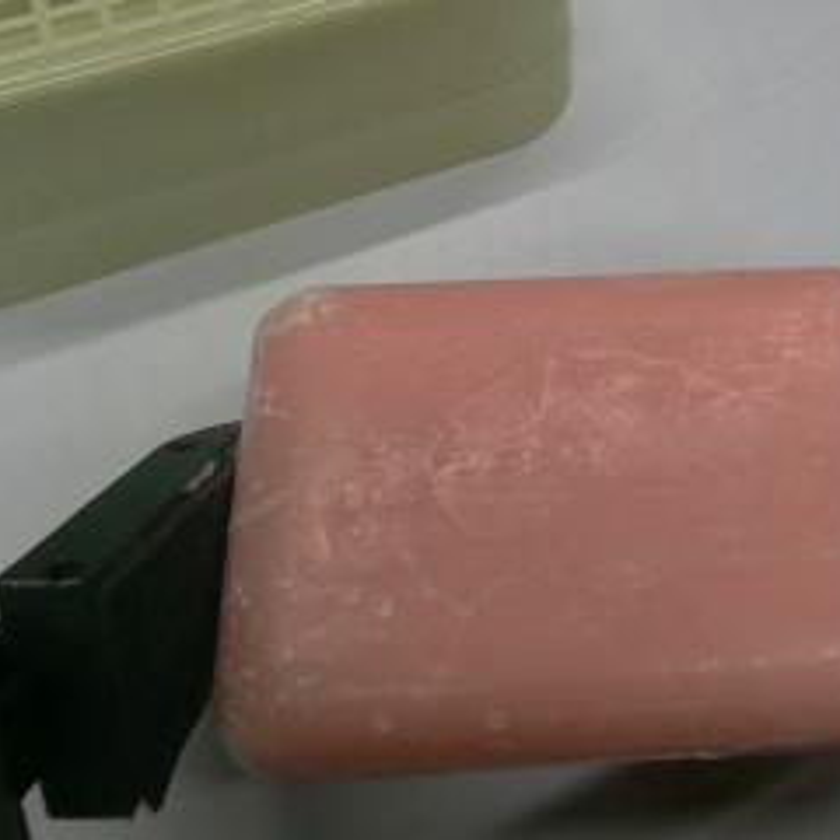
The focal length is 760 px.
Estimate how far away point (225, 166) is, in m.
0.116
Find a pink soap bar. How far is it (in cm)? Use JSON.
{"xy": [607, 544], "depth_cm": 6.9}
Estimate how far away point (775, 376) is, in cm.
7.7
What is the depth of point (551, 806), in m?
0.078
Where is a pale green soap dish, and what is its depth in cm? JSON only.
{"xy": [29, 141], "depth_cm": 10.5}
